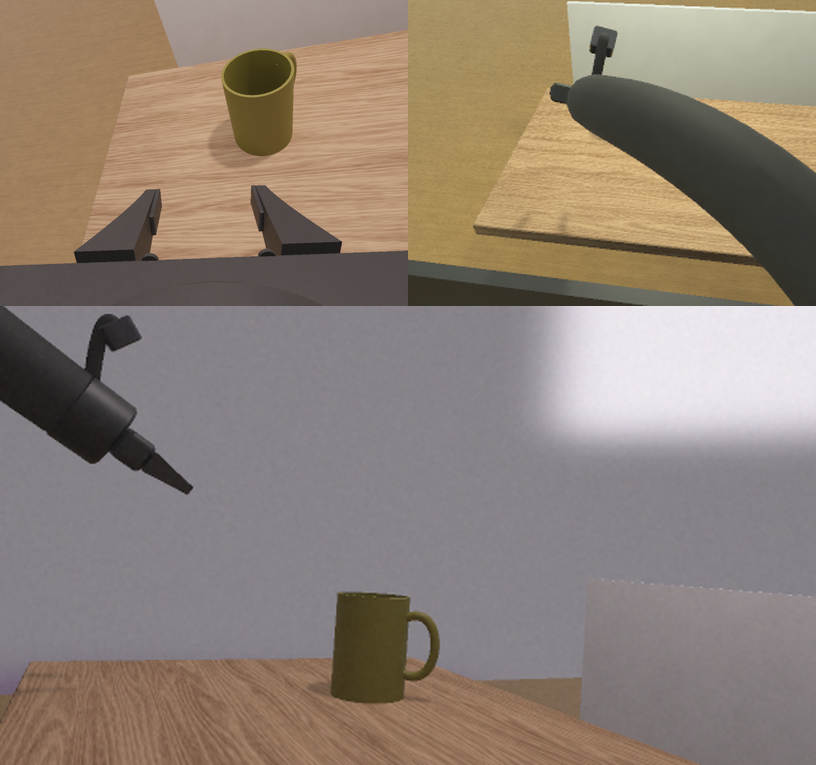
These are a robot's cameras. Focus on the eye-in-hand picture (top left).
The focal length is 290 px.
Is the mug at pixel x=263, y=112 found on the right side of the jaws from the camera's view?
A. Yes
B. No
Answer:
A. Yes
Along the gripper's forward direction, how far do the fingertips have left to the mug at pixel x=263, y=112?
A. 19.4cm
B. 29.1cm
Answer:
A. 19.4cm
